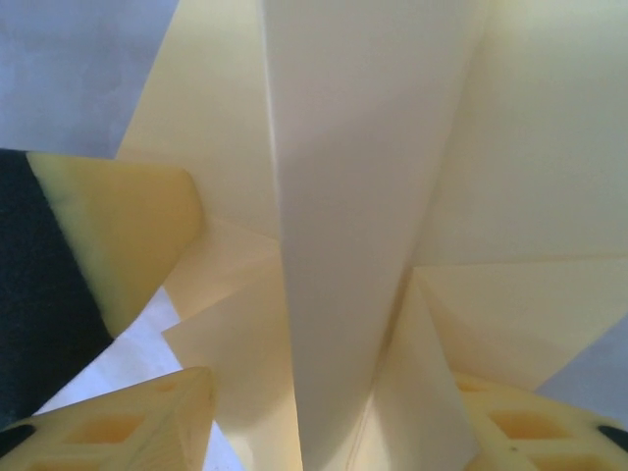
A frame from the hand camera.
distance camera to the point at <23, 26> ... 12.8 cm
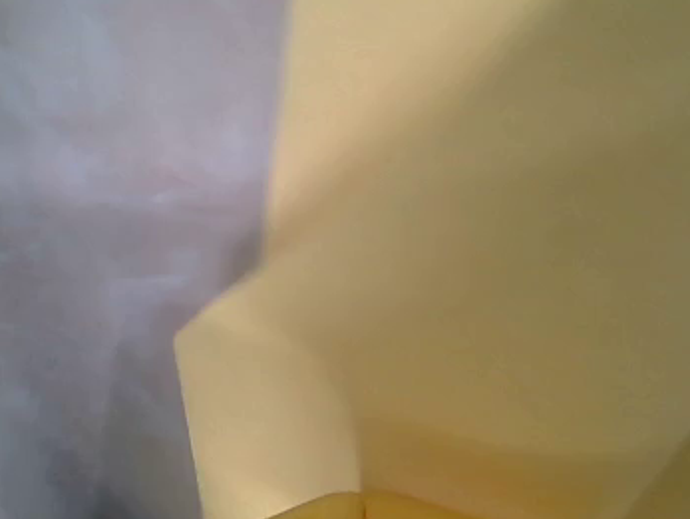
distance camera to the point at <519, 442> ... 8.7 cm
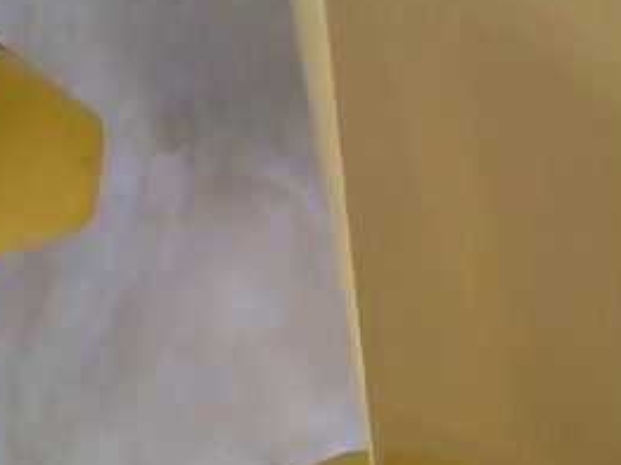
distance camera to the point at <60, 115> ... 11.9 cm
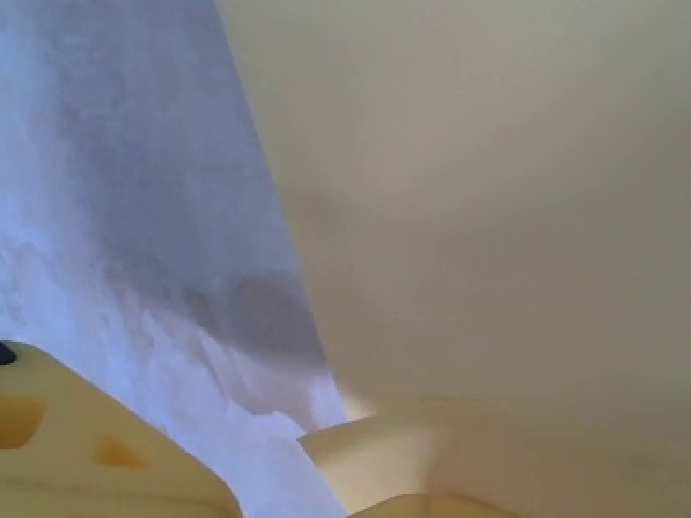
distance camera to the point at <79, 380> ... 8.9 cm
